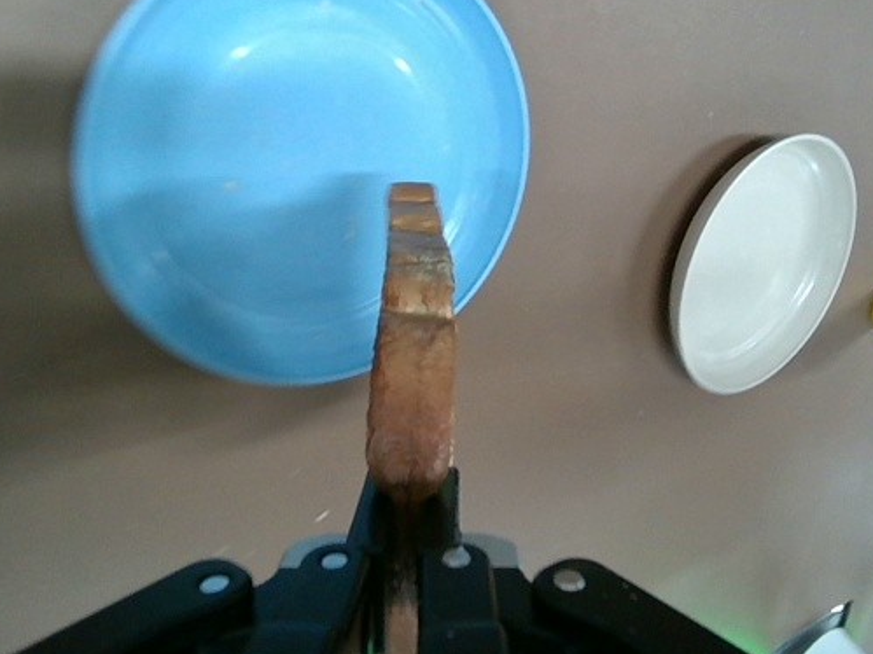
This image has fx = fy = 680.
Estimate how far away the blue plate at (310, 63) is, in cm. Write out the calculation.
Actual size ≈ 20.0 cm
Opposite edges: (102, 277), (494, 18)
Size in the image = √((494 − 102)² + (277 − 18)²) = 470 px
Depth = focal length × actual size ÷ size in the image = 680 × 20.0 ÷ 470 = 28.9 cm
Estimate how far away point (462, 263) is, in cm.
35.3
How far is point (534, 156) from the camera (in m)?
0.38
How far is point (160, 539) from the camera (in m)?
0.33
